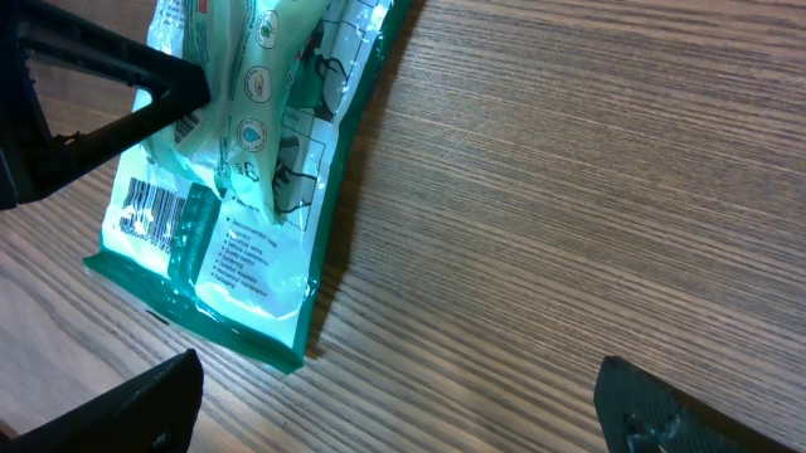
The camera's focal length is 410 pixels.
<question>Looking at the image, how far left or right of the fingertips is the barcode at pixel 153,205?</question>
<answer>5.1 in to the left</answer>
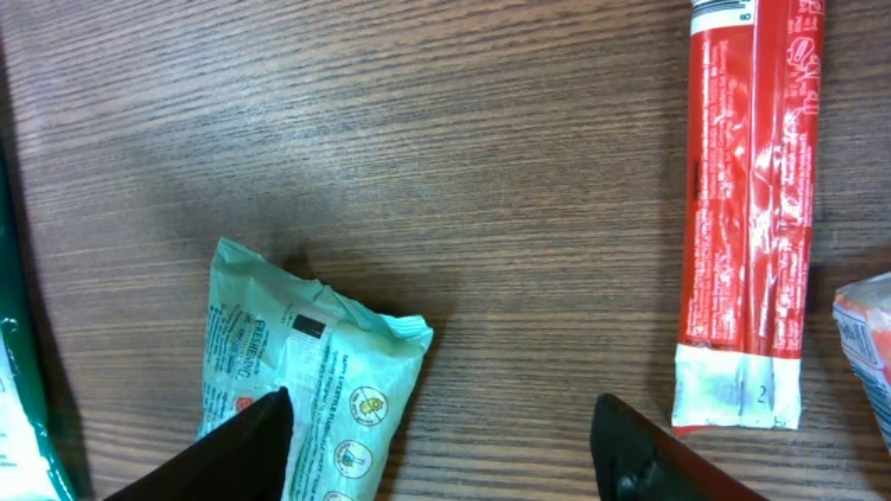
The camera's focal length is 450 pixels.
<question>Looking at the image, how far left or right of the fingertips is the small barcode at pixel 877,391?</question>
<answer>4.2 in to the right</answer>
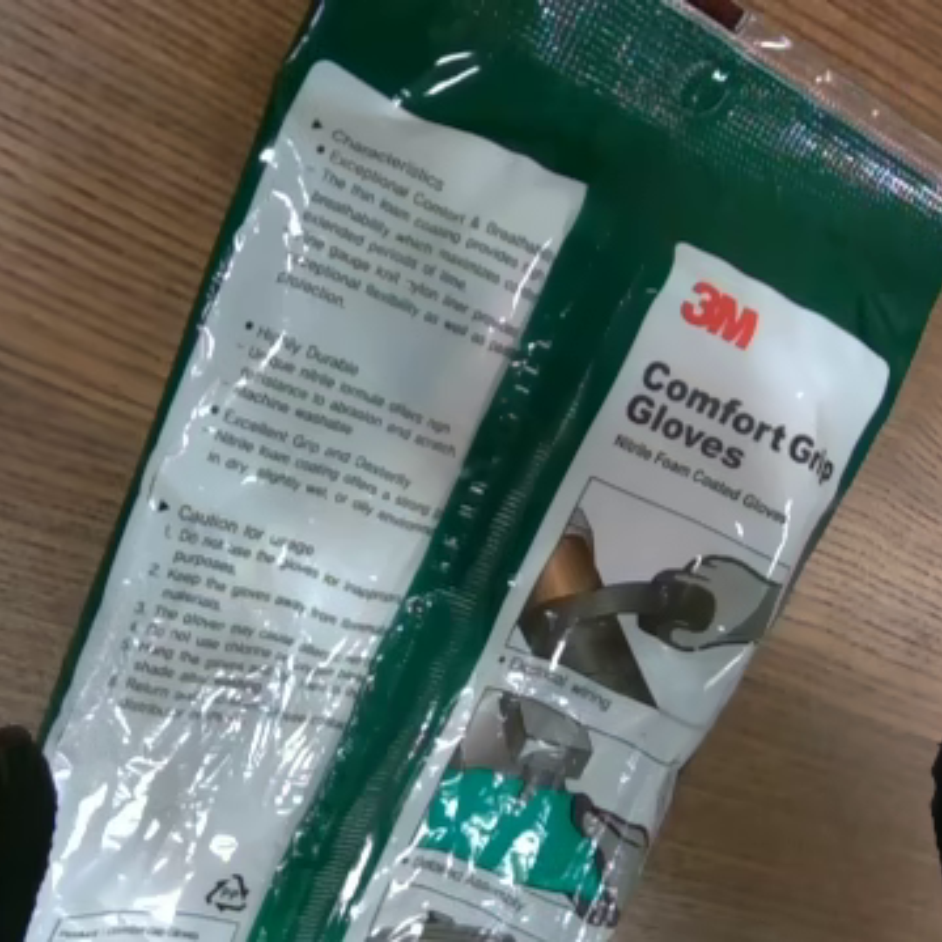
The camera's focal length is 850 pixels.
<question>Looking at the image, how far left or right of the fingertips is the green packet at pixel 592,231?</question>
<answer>0.7 in to the right</answer>
